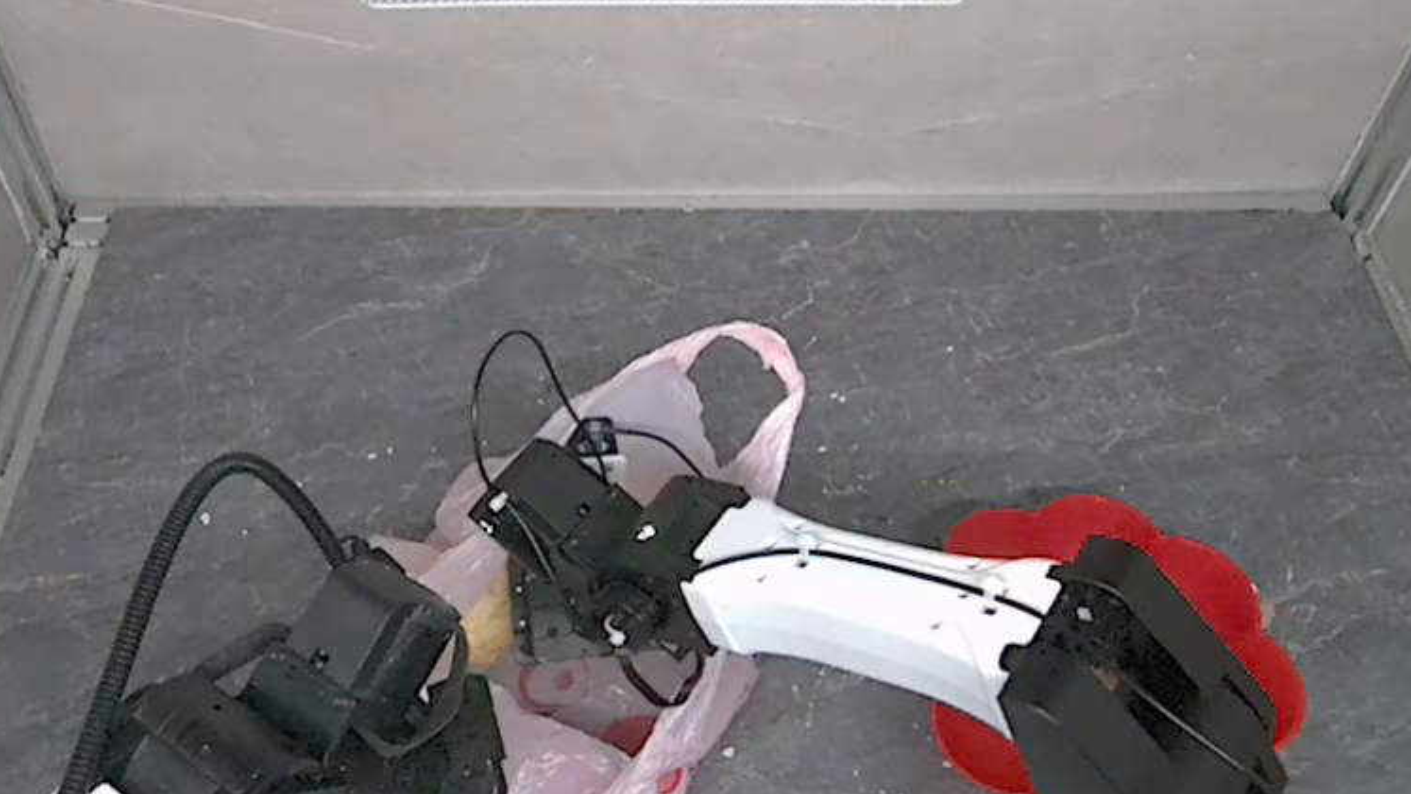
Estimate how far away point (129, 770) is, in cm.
52.9
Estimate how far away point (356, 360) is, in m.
1.127
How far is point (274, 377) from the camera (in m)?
1.116
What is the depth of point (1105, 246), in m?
1.209
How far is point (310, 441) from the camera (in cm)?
107.5
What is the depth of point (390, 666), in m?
0.606
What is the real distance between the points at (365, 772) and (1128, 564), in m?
0.345
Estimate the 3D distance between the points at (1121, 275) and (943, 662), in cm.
70.1
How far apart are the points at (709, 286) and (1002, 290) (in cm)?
25.0
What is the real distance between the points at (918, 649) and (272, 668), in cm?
27.8
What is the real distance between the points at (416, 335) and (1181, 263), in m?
0.661
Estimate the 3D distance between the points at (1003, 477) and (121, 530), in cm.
66.5
